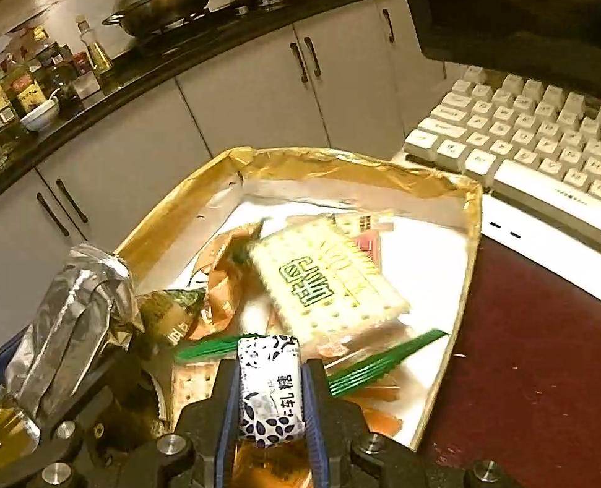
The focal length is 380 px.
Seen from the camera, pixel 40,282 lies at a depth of 767 millimeters.
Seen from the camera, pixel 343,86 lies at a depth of 1154 millimeters.
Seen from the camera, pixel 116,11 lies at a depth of 881 millimeters.
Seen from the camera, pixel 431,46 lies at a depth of 324 millimeters.
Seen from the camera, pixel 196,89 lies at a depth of 866 millimeters.
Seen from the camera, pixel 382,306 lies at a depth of 144 millimeters.
